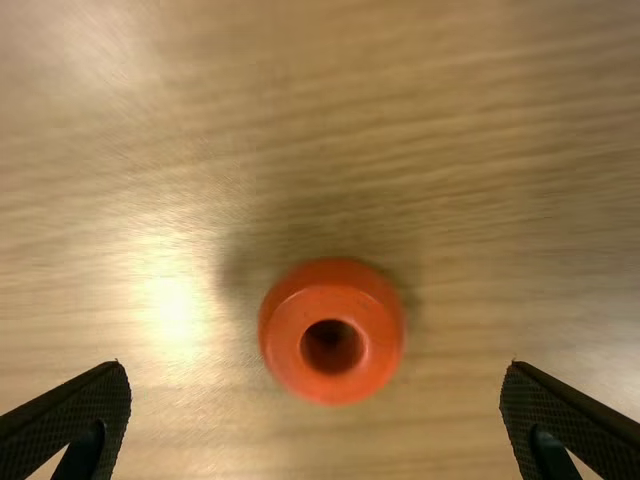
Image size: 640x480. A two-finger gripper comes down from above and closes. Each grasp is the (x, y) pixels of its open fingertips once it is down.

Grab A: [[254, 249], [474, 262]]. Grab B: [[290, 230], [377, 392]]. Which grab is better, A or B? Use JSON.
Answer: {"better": "B", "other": "slips"}

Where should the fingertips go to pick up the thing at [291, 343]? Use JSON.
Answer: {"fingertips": [[227, 310], [437, 323]]}

